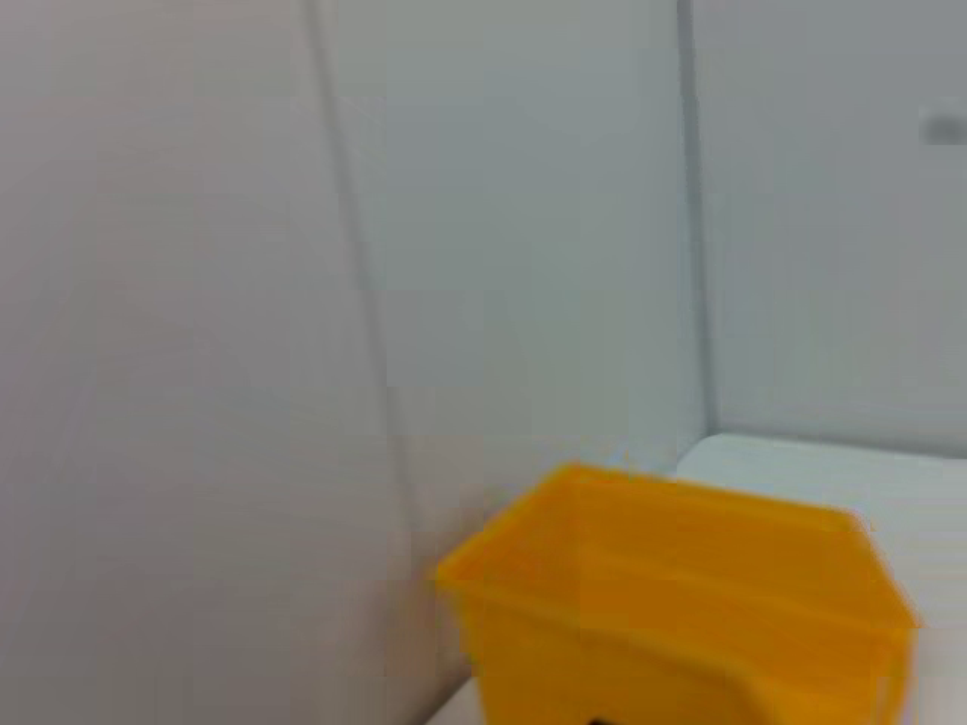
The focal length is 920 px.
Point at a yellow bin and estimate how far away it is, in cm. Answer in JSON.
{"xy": [623, 600], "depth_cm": 60.2}
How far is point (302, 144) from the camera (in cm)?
47.5
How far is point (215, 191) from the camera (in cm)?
43.5
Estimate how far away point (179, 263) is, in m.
0.423
